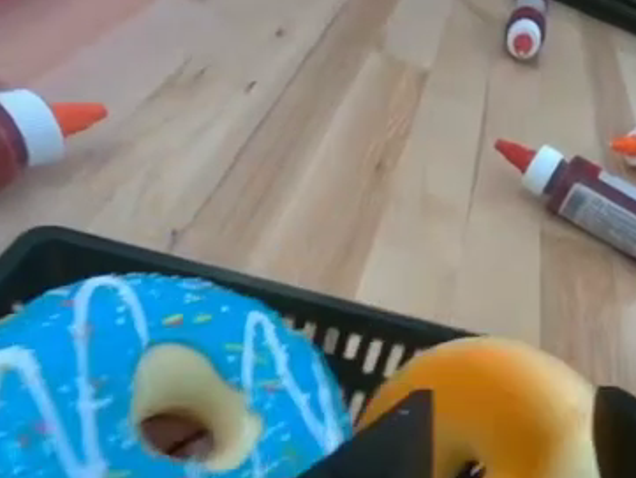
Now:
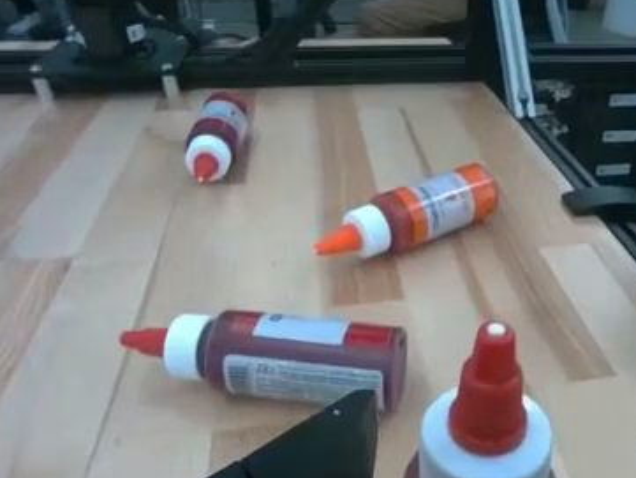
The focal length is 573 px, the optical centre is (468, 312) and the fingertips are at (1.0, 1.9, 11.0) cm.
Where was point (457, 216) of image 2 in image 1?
out of view
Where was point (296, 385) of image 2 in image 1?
[612, 222]
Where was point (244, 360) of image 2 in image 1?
[587, 191]
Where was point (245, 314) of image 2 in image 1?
[591, 164]
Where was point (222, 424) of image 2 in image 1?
[546, 228]
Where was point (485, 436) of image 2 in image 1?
out of view
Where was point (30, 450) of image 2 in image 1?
[431, 188]
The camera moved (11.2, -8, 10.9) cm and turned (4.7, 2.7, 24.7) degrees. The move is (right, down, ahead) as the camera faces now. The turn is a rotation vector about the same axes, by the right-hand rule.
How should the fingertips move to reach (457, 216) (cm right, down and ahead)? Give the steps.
Same point in image 1: out of view, so can't triangulate
Estimated depth ≈ 34.6 cm
Right of the camera = (x - centre x) · depth / focal length = (457 - 468) · 34.6 / 573 = -0.7 cm
Down from the camera = (y - centre y) · depth / focal length = (216 - 312) · 34.6 / 573 = -5.8 cm
From the fingertips = (right, down, depth) - fingertips = (-0.7, -5.8, 34.6) - (1.0, 1.9, 11.0) = (-1.7, -7.7, 23.6) cm
Would the fingertips close on that exact spot? no
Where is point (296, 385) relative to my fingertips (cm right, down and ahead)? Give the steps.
Same point in image 1: (612, 222)
Lens distortion: small
With the camera's turn undone = (612, 222) rotated by (-4.7, -2.7, -24.7) degrees = (543, 224)
Shift in x = 543 - 296 = 247 px
Pixels from centre = 543 - 468 = 75 px
Depth = (focal length · move right - pixels from centre · move ahead) / shift = (573 · 11.2 - 75 · 10.9) / 247 = (6417.6 - 817.5) / 247 = 5600.1 / 247 = 22.7 cm
Right of the camera = (x - centre x) · depth / focal length = (296 - 468) · 22.7 / 573 = -6.8 cm
Down from the camera = (y - centre y) · depth / focal length = (385 - 312) · 22.7 / 573 = 2.9 cm
From the fingertips = (right, down, depth) - fingertips = (-6.8, 2.9, 22.7) - (1.0, 1.9, 11.0) = (-7.8, 1.0, 11.7) cm
Would the fingertips close on that exact spot? no
